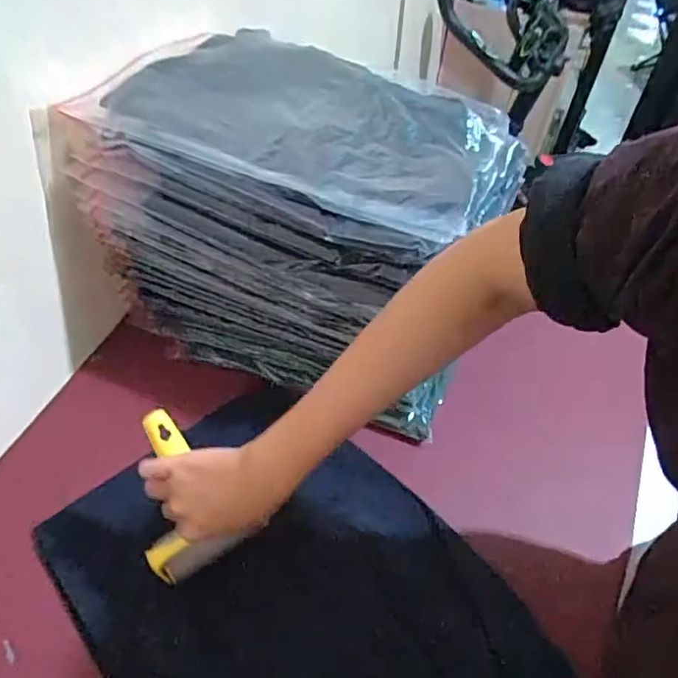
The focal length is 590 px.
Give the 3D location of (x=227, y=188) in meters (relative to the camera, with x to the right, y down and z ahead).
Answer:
(-0.096, -0.129, 0.532)

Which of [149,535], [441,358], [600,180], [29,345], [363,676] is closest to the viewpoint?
[600,180]

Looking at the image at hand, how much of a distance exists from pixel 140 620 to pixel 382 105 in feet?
1.769

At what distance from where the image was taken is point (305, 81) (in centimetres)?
62.5

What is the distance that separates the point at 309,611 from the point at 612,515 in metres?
0.406

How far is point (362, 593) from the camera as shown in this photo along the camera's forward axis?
1.769 feet

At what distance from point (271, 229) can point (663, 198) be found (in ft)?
1.111

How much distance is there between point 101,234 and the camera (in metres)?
0.638

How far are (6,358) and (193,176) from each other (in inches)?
11.37

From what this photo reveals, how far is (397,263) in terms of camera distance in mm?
503

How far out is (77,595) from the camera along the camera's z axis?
0.523m

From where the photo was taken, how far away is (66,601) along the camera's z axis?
0.525 meters

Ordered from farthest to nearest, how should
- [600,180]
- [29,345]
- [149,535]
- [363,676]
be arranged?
[29,345], [149,535], [363,676], [600,180]

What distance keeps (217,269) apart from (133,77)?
194 millimetres

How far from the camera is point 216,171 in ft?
1.743

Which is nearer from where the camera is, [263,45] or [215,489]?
[215,489]

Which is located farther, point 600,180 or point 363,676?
point 363,676

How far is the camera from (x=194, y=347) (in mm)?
725

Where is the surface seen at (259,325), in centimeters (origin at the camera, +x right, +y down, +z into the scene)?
(-8.6, -1.3, 65.2)

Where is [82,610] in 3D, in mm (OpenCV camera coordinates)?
(-230, 243, 514)

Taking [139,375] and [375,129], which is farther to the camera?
[139,375]

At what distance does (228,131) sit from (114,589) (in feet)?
1.394

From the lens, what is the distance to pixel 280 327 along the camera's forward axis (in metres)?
0.636
